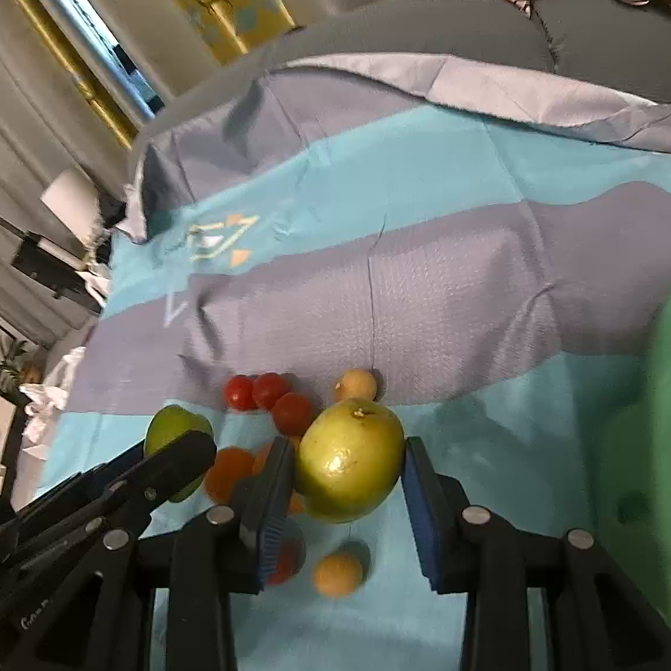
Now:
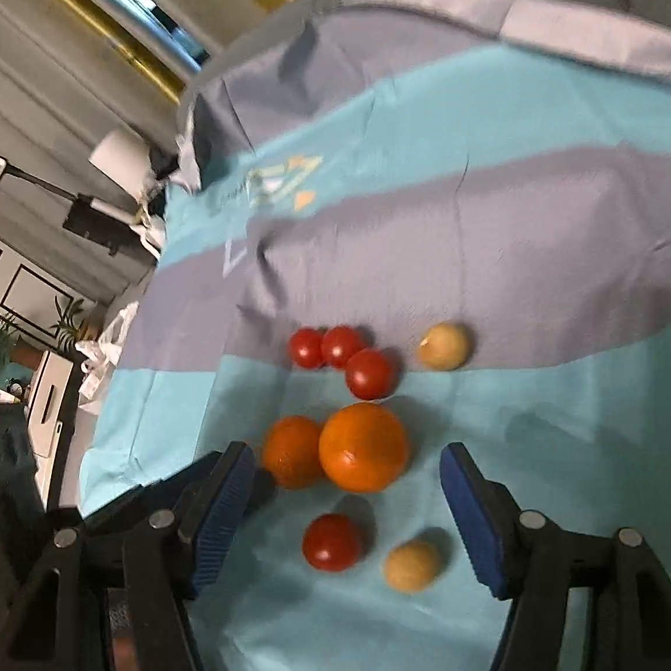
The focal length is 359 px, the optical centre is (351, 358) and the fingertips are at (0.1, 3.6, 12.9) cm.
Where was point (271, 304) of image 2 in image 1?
[209, 354]
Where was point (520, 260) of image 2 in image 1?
[424, 310]
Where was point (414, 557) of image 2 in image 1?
[338, 567]
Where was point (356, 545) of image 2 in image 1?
[289, 560]
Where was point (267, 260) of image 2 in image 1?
[205, 314]
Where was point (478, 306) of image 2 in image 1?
[387, 352]
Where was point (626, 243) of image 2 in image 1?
[517, 290]
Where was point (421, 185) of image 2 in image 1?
[343, 245]
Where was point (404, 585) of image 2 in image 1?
[332, 592]
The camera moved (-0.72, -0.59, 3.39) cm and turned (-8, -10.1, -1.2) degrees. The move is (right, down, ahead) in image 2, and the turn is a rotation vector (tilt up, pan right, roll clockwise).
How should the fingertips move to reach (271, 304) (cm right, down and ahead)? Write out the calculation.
Match in image 1: (209, 354)
Lens distortion: small
Without the rotation = (209, 354) rotated by (8, 10.1, 1.2) degrees = (278, 303)
Disparity in x = 278 - 271 = 7 px, too small to triangulate
Estimated depth ≈ 27.1 cm
Right of the camera ≈ -6.2 cm
Down from the camera ≈ -4.1 cm
Offset = (right, down, depth) - fingertips = (-6.2, -4.1, 27.1) - (0.1, 3.6, 12.9) = (-6.3, -7.7, 14.2) cm
Between the fingers? no
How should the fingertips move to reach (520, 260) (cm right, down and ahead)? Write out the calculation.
Match in image 1: (424, 310)
Lens distortion: too large to triangulate
Estimated depth ≈ 17.9 cm
Right of the camera ≈ 9.5 cm
Down from the camera ≈ -5.5 cm
Offset = (right, down, depth) - fingertips = (9.5, -5.5, 17.9) - (0.1, 3.6, 12.9) = (9.4, -9.1, 5.0) cm
Between the fingers? no
